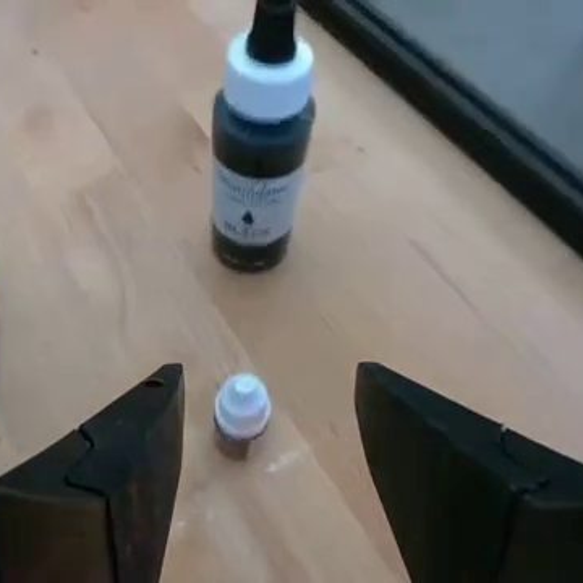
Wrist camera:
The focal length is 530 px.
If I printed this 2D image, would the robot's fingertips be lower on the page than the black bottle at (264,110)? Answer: Yes.
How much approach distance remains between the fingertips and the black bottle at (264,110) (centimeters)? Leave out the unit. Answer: 7.3
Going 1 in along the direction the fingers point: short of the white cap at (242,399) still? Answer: Yes.
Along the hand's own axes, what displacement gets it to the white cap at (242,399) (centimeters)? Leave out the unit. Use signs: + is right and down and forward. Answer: -0.4, 2.6, 3.7
